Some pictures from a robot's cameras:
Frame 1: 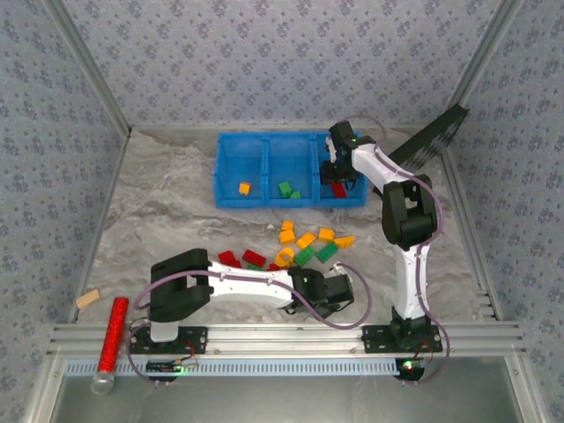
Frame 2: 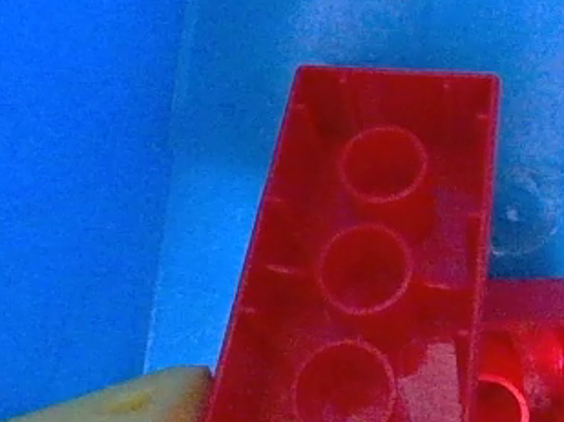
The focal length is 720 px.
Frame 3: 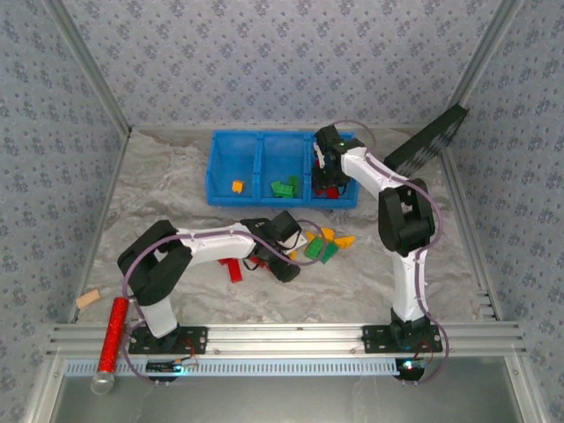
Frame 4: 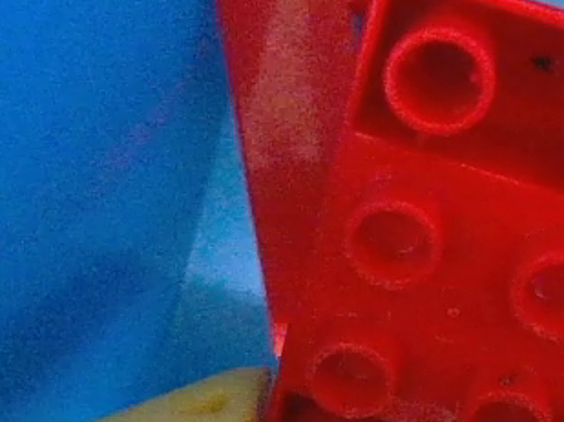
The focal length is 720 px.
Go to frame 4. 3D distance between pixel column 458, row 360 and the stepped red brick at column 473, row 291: 0.8 centimetres
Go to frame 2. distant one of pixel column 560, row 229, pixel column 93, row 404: Pixel column 560, row 229
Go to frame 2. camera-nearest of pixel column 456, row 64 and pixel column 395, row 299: Pixel column 395, row 299
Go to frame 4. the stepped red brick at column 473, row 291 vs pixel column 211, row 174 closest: The stepped red brick at column 473, row 291
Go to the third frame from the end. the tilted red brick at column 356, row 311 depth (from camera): 8.7 centimetres
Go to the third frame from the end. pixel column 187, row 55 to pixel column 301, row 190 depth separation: 2.5 centimetres
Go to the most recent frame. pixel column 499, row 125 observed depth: 6.6 centimetres
